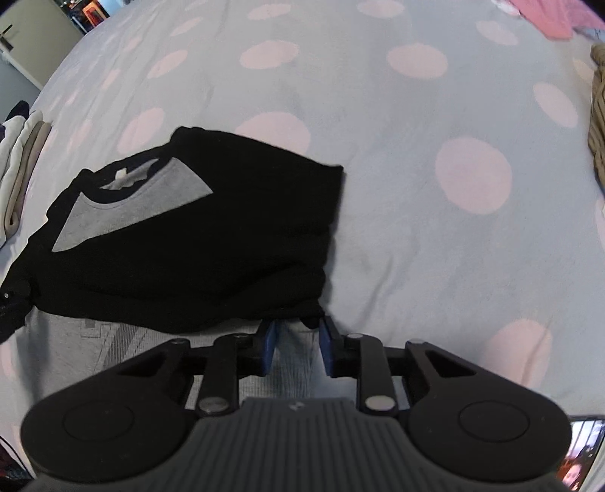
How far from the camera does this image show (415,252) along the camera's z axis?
17.1 centimetres

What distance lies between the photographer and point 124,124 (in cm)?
28.5

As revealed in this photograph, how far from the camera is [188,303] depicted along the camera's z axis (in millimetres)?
185

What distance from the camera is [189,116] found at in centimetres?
25.3

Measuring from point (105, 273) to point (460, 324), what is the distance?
27.3 cm

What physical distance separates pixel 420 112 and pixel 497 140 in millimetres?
70

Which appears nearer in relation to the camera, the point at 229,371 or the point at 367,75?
the point at 229,371

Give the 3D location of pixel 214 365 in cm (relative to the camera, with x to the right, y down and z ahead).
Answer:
(-2.4, 3.1, 7.4)

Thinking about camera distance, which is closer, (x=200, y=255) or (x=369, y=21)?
(x=200, y=255)

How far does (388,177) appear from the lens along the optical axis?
188 millimetres

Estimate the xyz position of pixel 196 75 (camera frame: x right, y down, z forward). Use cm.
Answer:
(-12.5, -22.0, 27.7)

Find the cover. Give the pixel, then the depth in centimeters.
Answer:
(454, 114), 18.9 centimeters

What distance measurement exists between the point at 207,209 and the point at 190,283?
0.06 meters

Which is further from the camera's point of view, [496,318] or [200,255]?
[200,255]

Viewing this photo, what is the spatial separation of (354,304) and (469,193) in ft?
0.38

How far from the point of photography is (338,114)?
211 mm

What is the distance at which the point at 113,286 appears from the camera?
7.87 inches

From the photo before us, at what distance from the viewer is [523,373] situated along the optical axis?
5.14 inches
